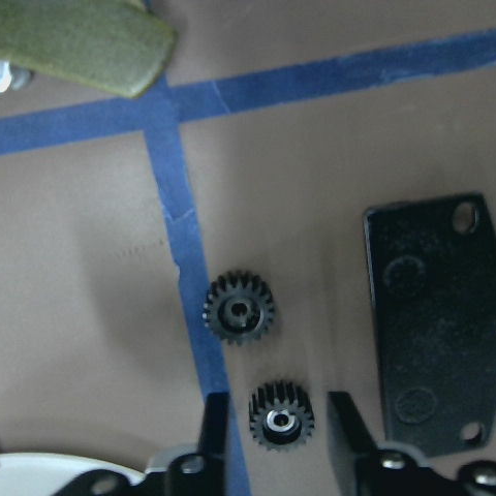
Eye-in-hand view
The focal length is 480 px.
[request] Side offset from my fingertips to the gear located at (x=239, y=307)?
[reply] 1.3 centimetres to the left
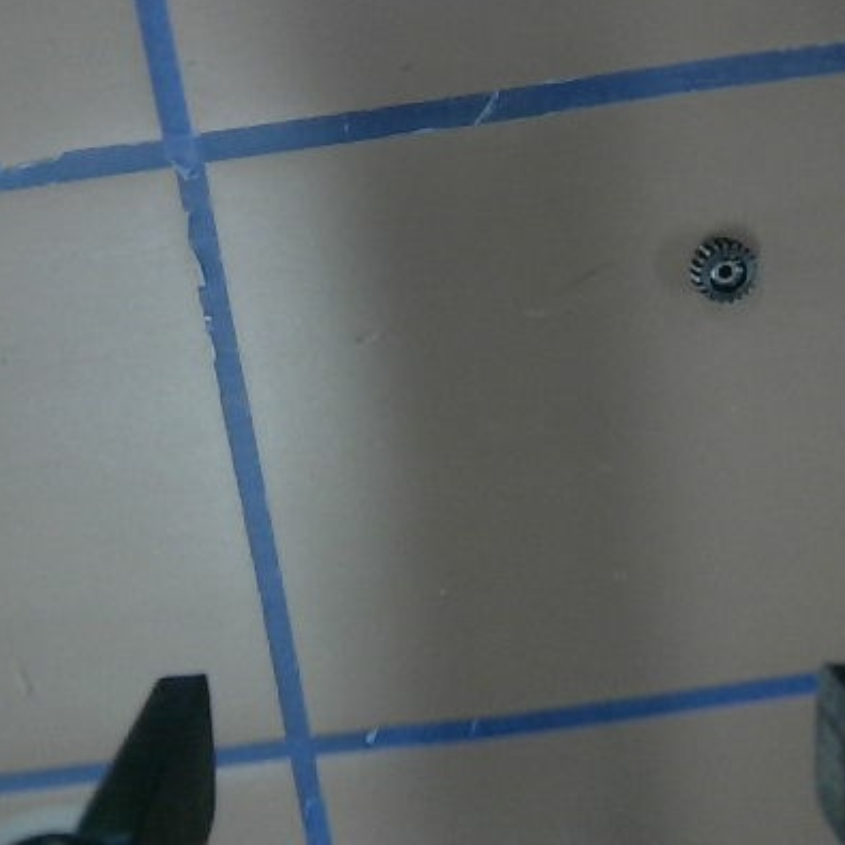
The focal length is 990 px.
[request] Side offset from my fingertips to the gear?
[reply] 8.9 centimetres to the right
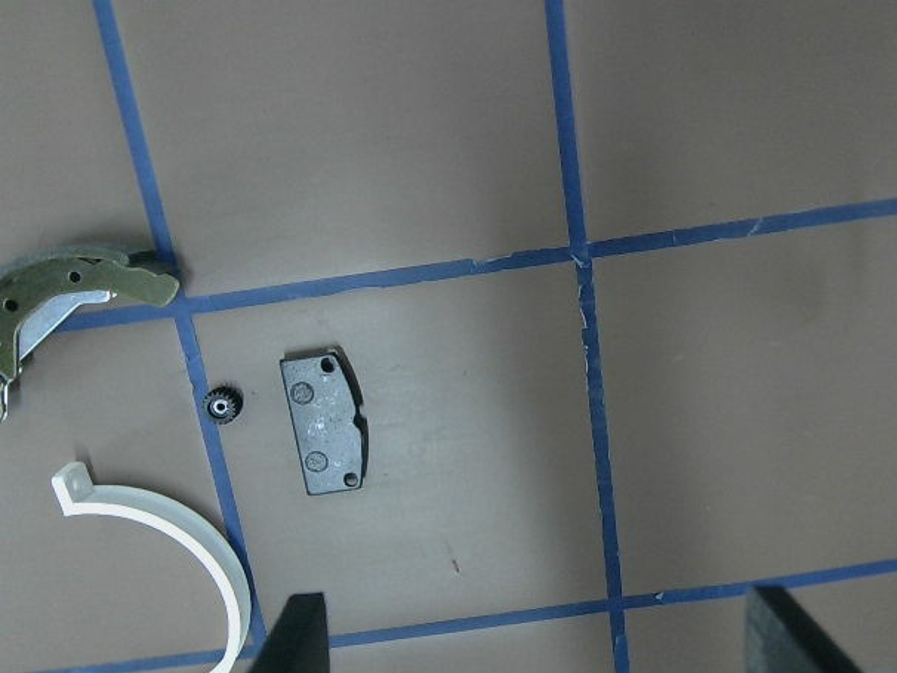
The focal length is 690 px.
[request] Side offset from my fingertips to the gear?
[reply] 16.5 centimetres to the left
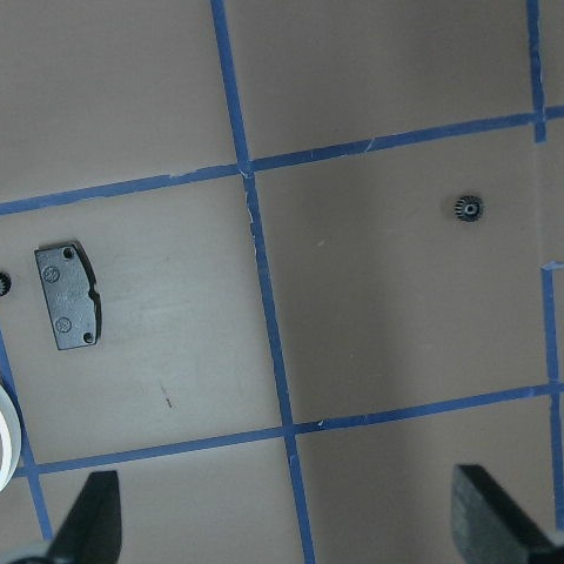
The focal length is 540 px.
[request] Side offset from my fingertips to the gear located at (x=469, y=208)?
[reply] 17.7 centimetres to the right
